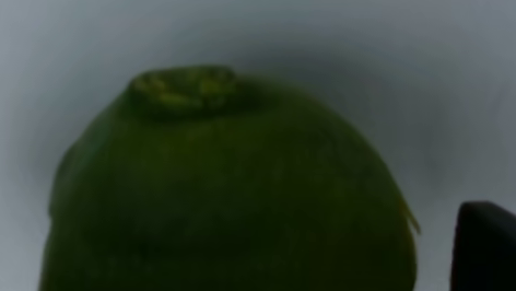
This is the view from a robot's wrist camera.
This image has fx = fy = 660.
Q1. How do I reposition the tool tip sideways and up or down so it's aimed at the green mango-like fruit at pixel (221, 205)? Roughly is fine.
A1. Right 0 cm; up 2 cm

